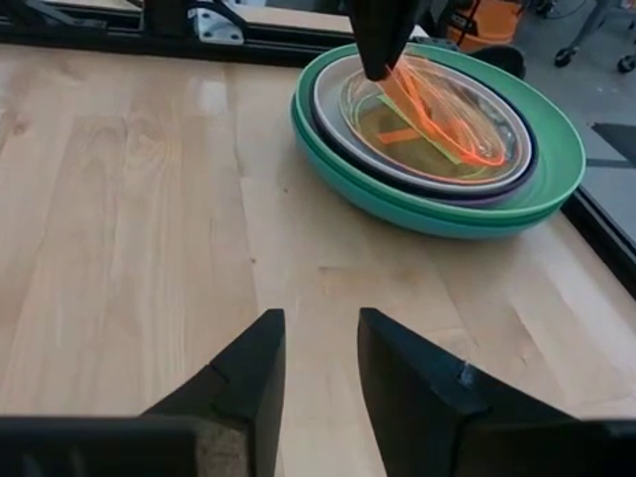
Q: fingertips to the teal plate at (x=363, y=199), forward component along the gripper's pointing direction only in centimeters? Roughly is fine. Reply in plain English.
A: The teal plate at (x=363, y=199) lies ahead of the gripper tips, along the gripper axis, by 22 cm.
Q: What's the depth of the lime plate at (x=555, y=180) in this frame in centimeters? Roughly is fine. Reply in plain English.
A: From the lens, the lime plate at (x=555, y=180) is about 33 cm away.
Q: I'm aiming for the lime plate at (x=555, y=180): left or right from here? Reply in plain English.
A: The lime plate at (x=555, y=180) lies to the gripper's right.
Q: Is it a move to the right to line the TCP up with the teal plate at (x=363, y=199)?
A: yes
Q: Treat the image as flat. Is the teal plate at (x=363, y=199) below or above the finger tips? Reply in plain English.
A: In the image, the teal plate at (x=363, y=199) is above the finger tips.
